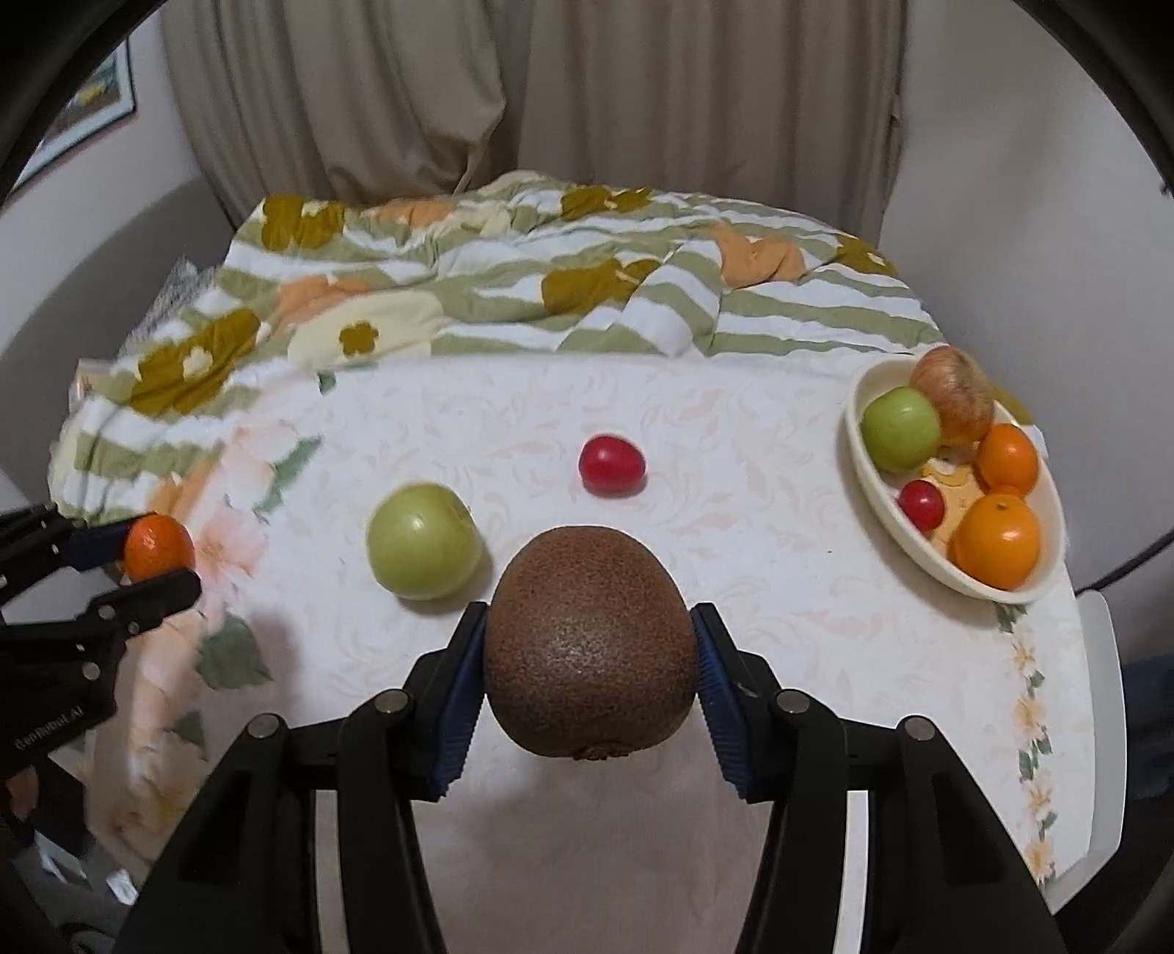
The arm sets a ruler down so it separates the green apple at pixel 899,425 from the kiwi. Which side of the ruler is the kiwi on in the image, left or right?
Left
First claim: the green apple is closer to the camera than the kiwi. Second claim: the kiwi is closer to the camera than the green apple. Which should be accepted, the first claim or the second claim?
The second claim
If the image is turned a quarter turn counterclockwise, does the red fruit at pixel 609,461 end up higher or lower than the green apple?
Lower
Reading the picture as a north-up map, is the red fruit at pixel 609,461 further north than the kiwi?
Yes
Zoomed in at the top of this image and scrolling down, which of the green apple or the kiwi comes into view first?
The green apple
